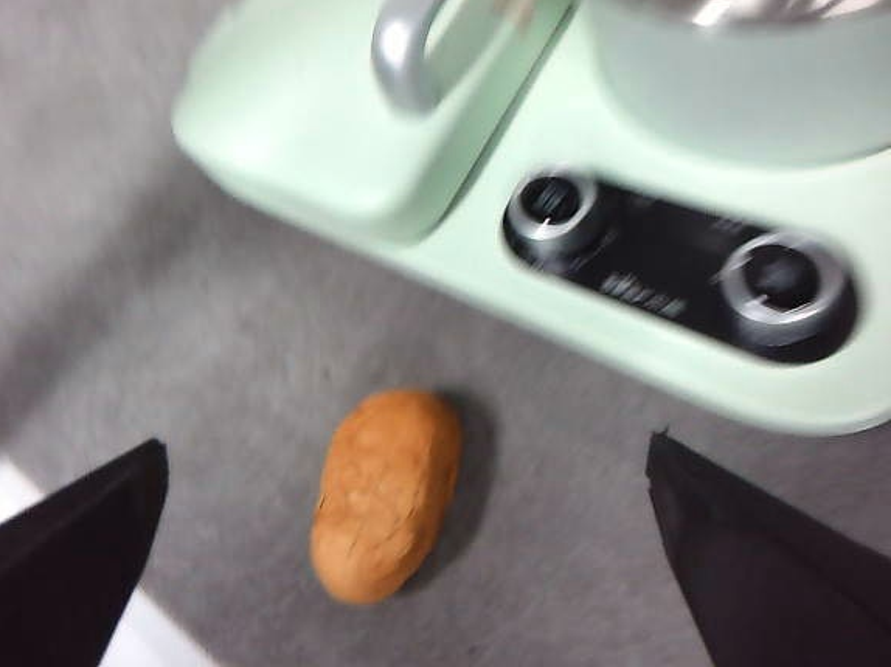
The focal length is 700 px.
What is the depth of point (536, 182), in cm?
28.4
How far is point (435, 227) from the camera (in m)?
0.320
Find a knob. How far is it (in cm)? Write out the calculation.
Position in the image: (783, 279)
Edges: (760, 236), (810, 335)
Size in pixels = √((810 − 760)² + (335 − 236)²) = 111 px
True size ≈ 3.7 cm
Distance from the camera = focal length × true size / size in pixels = 700 × 3.7 / 111 = 23.3 cm
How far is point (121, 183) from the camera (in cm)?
50.8
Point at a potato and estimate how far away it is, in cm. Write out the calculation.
Position in the image: (391, 461)
Edges: (363, 602), (406, 389)
Size in pixels = √((406 − 363)² + (602 − 389)²) = 217 px
True size ≈ 8.8 cm
Distance from the camera = focal length × true size / size in pixels = 700 × 8.8 / 217 = 28.4 cm
